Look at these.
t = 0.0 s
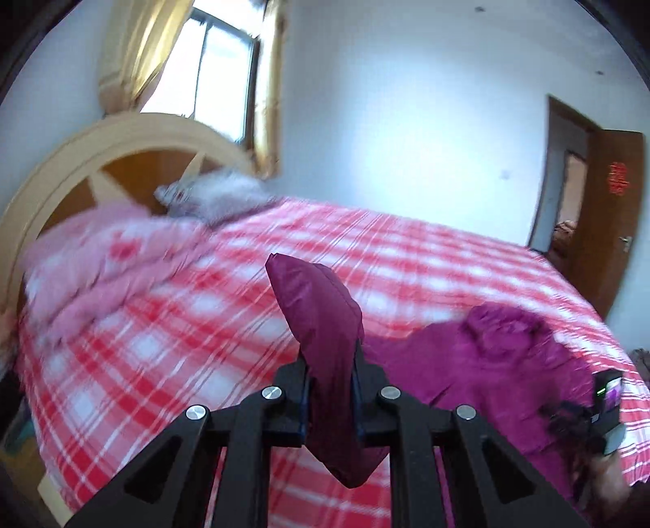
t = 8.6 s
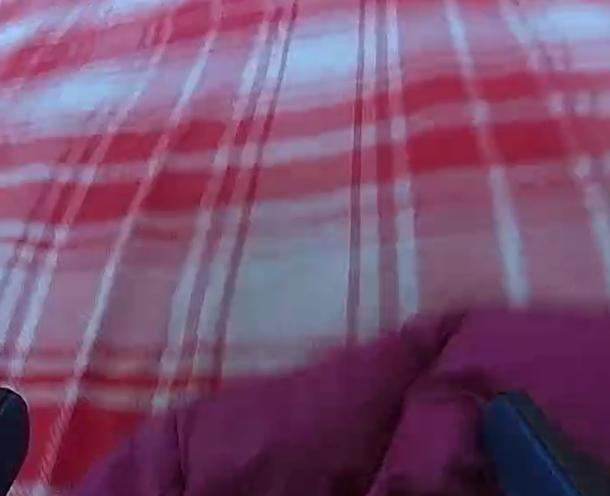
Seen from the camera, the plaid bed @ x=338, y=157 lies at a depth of twenty-four centimetres.
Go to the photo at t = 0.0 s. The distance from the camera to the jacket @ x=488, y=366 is thirty-four centimetres.
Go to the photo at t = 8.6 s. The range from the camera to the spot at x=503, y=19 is thirty centimetres.
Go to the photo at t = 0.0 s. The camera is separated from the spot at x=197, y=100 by one hundred eight centimetres.
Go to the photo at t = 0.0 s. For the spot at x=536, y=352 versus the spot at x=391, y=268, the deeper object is the spot at x=391, y=268.
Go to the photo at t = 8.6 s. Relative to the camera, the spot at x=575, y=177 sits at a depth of twenty centimetres.
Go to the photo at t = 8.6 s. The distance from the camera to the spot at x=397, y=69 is twenty-eight centimetres.
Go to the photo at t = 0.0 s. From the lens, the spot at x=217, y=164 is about one hundred twenty-two centimetres away.
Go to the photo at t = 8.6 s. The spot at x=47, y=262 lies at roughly twenty-two centimetres from the camera.
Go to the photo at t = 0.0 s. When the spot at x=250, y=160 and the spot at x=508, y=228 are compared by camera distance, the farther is the spot at x=508, y=228.
